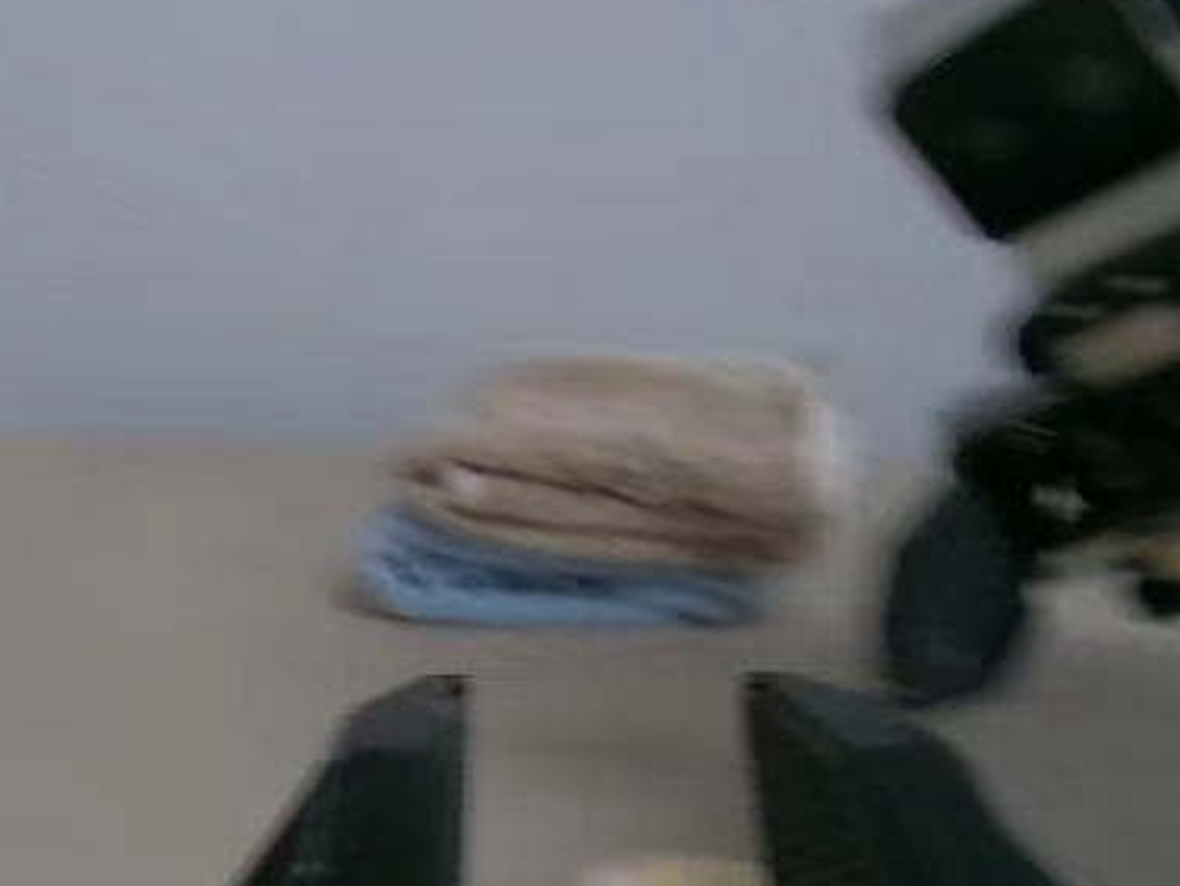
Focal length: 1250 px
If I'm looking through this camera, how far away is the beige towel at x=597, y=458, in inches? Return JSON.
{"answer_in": 16.3}

